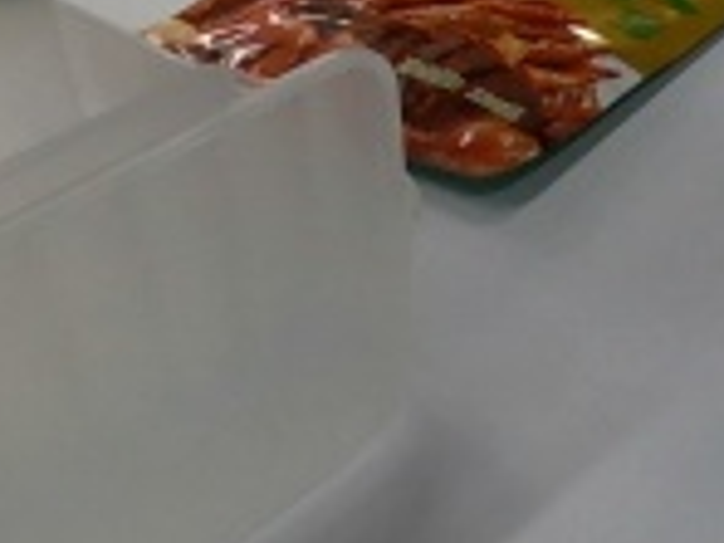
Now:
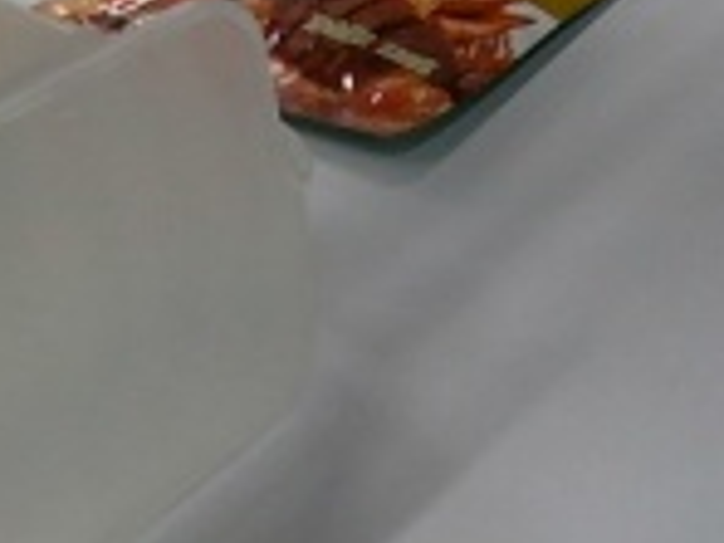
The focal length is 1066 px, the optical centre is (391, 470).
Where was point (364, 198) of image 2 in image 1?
[451, 237]
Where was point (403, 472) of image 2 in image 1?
[488, 504]
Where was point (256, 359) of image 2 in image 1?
[355, 388]
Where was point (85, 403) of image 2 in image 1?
[201, 421]
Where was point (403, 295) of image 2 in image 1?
[489, 333]
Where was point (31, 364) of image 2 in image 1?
[159, 382]
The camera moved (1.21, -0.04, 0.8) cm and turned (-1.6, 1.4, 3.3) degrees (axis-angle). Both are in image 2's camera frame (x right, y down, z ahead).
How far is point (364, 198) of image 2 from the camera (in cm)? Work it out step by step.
Match in image 1: (451, 237)
Lens distortion: small
Without the rotation = (451, 237) rotated by (1.6, -1.4, -3.3) degrees = (411, 204)
Shift in x = 411 - 364 = 47 px
Pixels from centre = 411 - 391 = 20 px
Depth = (focal length * move right - pixels from centre * move ahead) / shift = (1066 * 1.21 - 20 * 0.8) / 47 = (1289.86 - 16) / 47 = 1273.86 / 47 = 27.1 cm
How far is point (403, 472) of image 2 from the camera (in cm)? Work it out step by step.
Match in image 1: (488, 504)
Lens distortion: small
Without the rotation = (488, 504) rotated by (1.6, -1.4, -3.3) degrees = (463, 469)
Shift in x = 463 - 403 = 60 px
Pixels from centre = 463 - 391 = 72 px
Depth = (focal length * move right - pixels from centre * move ahead) / shift = (1066 * 1.21 - 72 * 0.8) / 60 = (1289.86 - 57.6) / 60 = 1232.26 / 60 = 20.5 cm
